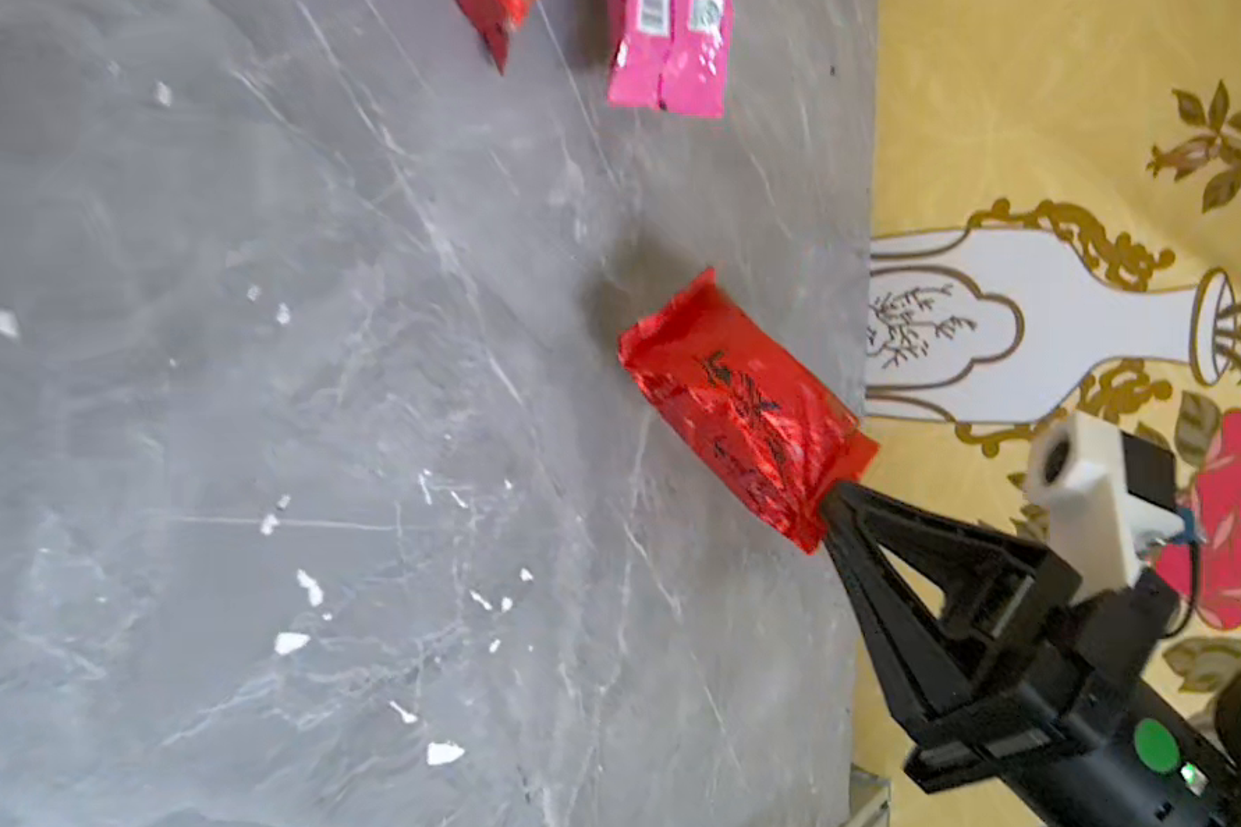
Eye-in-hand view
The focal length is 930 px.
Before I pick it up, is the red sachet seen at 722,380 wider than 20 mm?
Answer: yes
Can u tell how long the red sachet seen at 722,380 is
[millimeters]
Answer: 85 mm
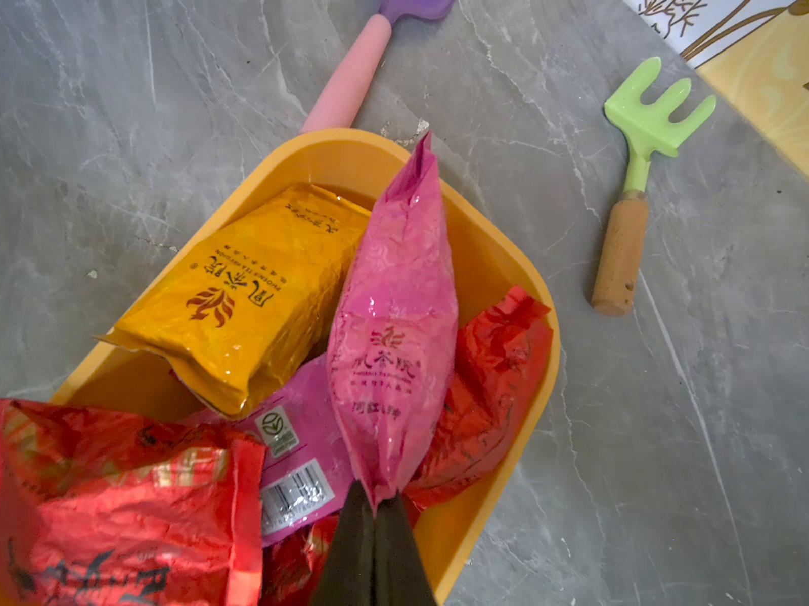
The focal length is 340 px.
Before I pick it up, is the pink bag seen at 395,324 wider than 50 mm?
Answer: no
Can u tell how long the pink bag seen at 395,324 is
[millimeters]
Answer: 111 mm
